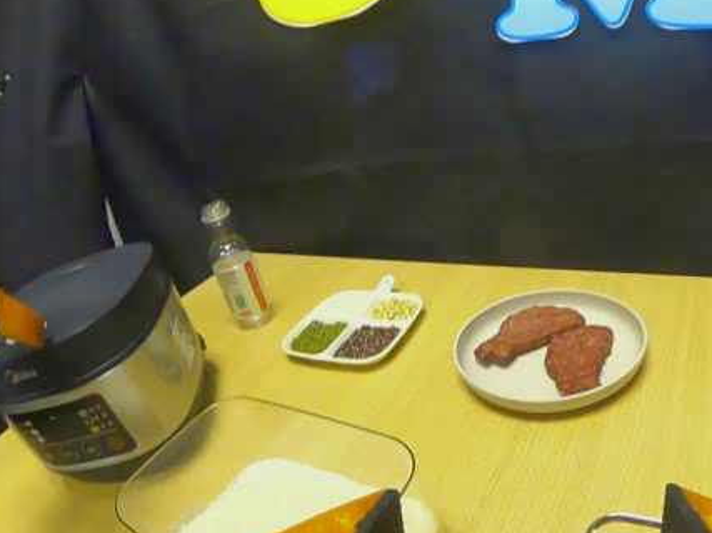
Operator: How far from the camera would you say the surface at [210, 27] is?
A. 83.4 cm
B. 154.7 cm
C. 24.2 cm
D. 45.0 cm
Robot: A.
Operator: Please report the distance between the lens and the surface at [636, 155].
A. 61.8 cm
B. 40.4 cm
C. 26.4 cm
D. 94.4 cm
Robot: A.
Operator: From the camera's point of view, is the surface at [347, 170] or the surface at [687, 312] farther away?
A. the surface at [687, 312]
B. the surface at [347, 170]
Robot: B.
Operator: Estimate depth: the surface at [344, 77].
A. 192.9 cm
B. 76.9 cm
C. 121.8 cm
D. 305.3 cm
Robot: B.
